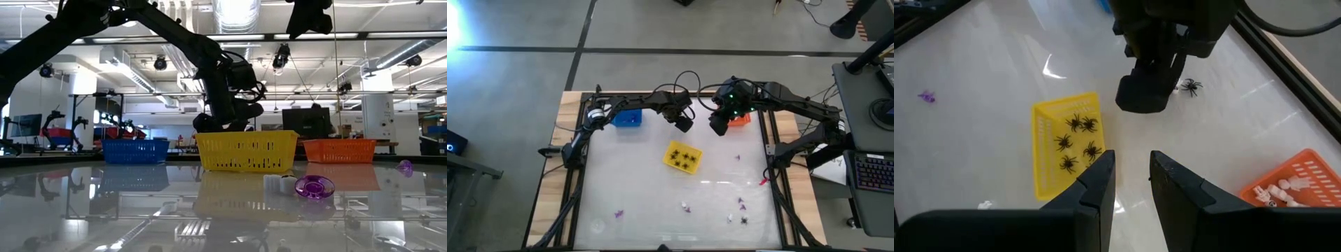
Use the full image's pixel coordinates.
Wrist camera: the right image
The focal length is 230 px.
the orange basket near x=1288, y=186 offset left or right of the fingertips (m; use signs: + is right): +0.234
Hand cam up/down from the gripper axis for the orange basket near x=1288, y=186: down
